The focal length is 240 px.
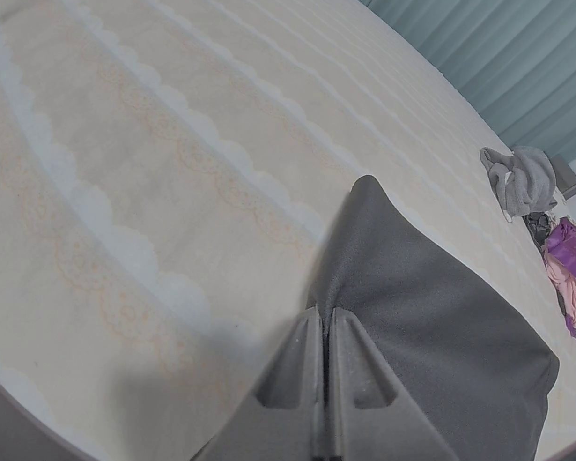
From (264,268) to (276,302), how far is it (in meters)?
0.018

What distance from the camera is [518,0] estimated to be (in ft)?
1.803

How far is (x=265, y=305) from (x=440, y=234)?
0.184m

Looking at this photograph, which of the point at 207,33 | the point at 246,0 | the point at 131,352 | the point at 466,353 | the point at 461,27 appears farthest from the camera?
the point at 461,27

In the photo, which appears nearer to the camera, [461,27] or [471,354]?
[471,354]

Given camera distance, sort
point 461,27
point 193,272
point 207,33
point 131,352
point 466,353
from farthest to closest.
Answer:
point 461,27
point 207,33
point 466,353
point 193,272
point 131,352

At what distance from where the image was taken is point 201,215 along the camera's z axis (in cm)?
11.8

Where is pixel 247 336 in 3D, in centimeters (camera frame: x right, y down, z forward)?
(-1.8, 4.6, 10.5)

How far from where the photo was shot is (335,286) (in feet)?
0.398

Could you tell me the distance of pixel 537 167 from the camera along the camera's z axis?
33.6 centimetres

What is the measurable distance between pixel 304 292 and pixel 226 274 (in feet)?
0.132

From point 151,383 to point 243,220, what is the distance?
0.084m

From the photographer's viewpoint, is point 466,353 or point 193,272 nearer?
point 193,272

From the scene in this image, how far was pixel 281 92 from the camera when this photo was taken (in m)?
0.187

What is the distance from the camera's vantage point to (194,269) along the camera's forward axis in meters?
0.107

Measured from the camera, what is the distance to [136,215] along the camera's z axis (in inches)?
4.08

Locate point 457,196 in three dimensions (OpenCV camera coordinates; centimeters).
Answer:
(21.8, -3.8, 26.5)

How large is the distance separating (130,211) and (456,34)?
1.672 m

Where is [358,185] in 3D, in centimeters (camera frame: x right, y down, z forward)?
(5.3, -3.4, 17.6)

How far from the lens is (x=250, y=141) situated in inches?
5.93

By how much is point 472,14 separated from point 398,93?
131.2cm

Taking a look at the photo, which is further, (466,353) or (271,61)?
(271,61)

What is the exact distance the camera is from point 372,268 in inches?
5.46
